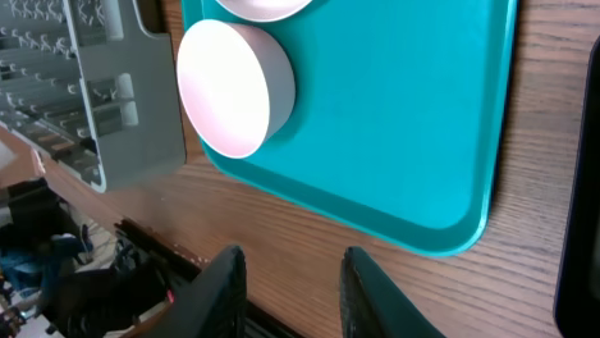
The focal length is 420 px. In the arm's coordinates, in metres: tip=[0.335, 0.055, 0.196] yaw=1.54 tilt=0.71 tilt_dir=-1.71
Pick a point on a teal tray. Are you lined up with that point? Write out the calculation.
Teal tray: pixel (378, 156)
Spot straight below the gripper: (519, 83)
Offset right in the picture ≈ -0.087 m
Offset up in the picture ≈ -0.076 m
Picture right, in the arm's axes = (cos(yaw), sin(yaw)) = (cos(1.54), sin(1.54)) = (0.031, 1.000)
Picture up, in the arm's axes = (-sin(yaw), cos(yaw)) = (-1.000, 0.031)
Move = offset right × picture right + offset up × picture up = -0.087 × (0.031, 1.000) + (-0.076) × (-1.000, 0.031) = (0.073, -0.089) m
Target = tip + move = (0.335, 0.055) + (0.073, -0.089) = (0.408, -0.034) m
Length of the move = √(0.073² + (-0.089)²) = 0.115 m
Lined up (within 0.02 m)? 0.115 ≥ 0.02, so no
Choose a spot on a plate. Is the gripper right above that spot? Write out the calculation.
Plate: pixel (264, 0)
Spot straight below the gripper: (519, 83)
Offset right in the picture ≈ -0.191 m
Offset up in the picture ≈ 0.036 m
Picture right, in the arm's axes = (cos(yaw), sin(yaw)) = (cos(1.54), sin(1.54)) = (0.031, 1.000)
Picture up, in the arm's axes = (-sin(yaw), cos(yaw)) = (-1.000, 0.031)
Move = offset right × picture right + offset up × picture up = -0.191 × (0.031, 1.000) + 0.036 × (-1.000, 0.031) = (-0.042, -0.190) m
Target = tip + move = (0.335, 0.055) + (-0.042, -0.190) = (0.293, -0.135) m
Length of the move = √((-0.042)² + (-0.190)²) = 0.195 m
Lined up (within 0.02 m)? 0.195 ≥ 0.02, so no
